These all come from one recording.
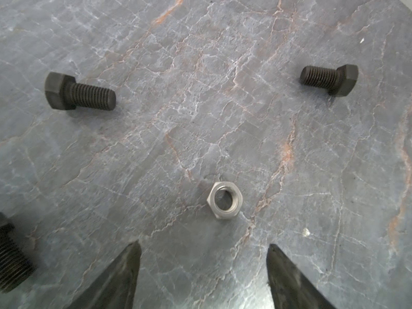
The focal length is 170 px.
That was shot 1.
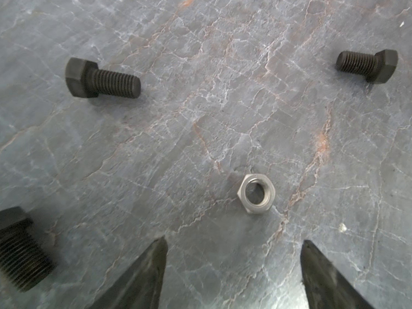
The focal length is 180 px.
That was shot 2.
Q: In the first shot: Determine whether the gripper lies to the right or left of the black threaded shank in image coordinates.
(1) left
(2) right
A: (2)
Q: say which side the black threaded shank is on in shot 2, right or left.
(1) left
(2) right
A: (1)
